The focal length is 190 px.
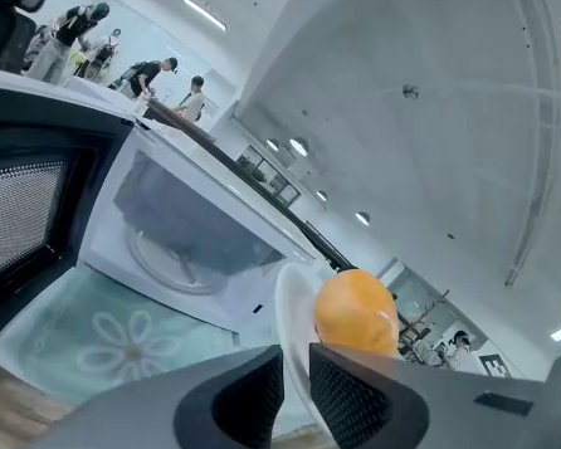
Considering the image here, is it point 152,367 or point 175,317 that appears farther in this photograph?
point 175,317

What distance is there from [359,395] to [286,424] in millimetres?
399

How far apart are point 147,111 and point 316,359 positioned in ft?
3.457

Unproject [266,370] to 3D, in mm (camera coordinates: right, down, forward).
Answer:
(-8, 72, 78)

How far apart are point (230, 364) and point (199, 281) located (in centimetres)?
33.1

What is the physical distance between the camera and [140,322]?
0.242 m

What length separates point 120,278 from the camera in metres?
0.261

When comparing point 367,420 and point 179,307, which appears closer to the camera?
point 367,420

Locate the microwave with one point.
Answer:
[186,232]

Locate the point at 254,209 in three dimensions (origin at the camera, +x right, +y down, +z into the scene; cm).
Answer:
(-3.5, -2.1, 26.4)

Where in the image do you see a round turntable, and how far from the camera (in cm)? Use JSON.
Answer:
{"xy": [175, 267], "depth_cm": 35.3}

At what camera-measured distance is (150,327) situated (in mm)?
247

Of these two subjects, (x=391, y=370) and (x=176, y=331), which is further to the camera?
(x=176, y=331)

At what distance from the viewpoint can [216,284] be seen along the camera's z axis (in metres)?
0.393

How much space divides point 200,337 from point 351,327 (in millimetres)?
300

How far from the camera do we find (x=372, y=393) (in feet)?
0.163

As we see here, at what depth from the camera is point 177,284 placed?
31.3 centimetres

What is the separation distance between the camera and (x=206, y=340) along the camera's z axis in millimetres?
304

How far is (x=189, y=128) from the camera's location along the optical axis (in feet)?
2.548
